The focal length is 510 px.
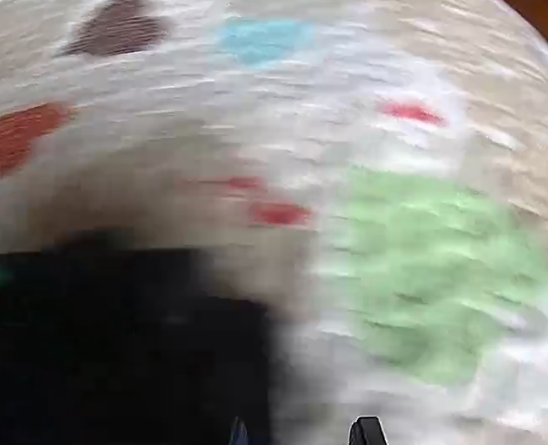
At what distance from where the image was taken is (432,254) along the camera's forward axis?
17.8 centimetres

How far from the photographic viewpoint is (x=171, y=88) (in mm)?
261

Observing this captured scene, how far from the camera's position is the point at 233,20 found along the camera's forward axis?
303 millimetres

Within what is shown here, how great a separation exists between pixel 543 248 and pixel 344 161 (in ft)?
0.286

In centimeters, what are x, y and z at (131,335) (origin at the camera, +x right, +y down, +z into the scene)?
(-4.2, 3.2, 14.2)

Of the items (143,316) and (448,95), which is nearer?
(143,316)

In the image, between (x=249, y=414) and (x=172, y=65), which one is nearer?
(x=249, y=414)

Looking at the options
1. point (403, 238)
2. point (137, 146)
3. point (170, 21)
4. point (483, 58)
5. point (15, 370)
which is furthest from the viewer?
point (170, 21)

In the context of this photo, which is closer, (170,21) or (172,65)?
(172,65)

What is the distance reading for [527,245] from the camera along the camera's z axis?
18.0cm

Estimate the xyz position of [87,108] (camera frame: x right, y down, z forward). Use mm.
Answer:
(-99, -62, 256)

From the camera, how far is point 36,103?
0.267 m

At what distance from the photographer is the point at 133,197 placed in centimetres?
20.7

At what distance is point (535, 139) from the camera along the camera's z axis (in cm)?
22.1

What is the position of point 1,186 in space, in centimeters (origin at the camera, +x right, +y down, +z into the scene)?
(-13.0, -2.1, 22.0)

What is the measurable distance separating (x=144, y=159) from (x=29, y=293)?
0.297ft

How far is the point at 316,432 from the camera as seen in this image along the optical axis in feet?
0.450

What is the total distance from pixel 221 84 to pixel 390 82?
85 millimetres

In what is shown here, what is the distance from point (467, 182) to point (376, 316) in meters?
0.078

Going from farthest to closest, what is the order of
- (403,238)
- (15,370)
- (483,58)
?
1. (483,58)
2. (403,238)
3. (15,370)

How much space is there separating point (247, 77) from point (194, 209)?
3.70 inches

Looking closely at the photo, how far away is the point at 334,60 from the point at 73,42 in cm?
17.8

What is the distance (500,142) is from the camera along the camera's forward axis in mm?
219
